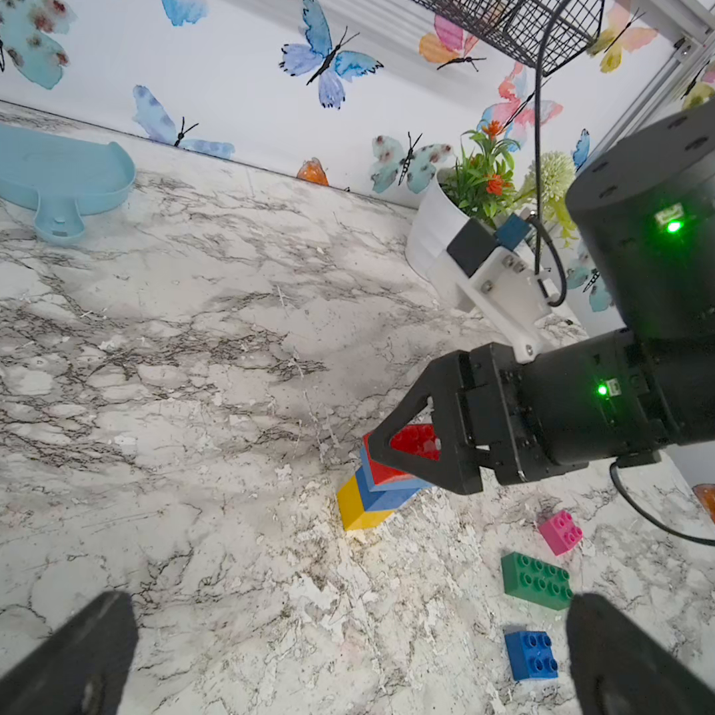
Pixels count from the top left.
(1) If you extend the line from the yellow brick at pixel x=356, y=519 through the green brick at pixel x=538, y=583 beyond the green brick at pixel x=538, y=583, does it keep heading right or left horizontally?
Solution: right
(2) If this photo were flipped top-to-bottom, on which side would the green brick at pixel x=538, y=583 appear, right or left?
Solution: right
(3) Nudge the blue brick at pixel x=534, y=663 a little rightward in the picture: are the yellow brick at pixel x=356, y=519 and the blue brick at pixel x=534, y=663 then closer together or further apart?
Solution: further apart
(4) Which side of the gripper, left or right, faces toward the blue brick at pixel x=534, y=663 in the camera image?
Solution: right
